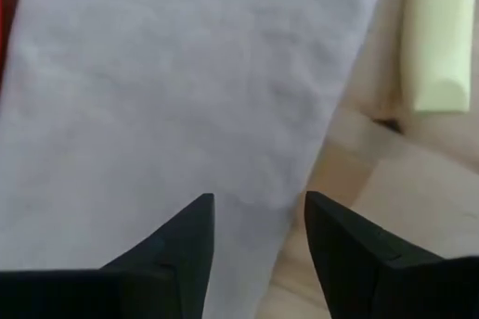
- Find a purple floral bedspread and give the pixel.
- No purple floral bedspread in view, so I can't say.
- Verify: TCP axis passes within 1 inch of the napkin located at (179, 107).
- No
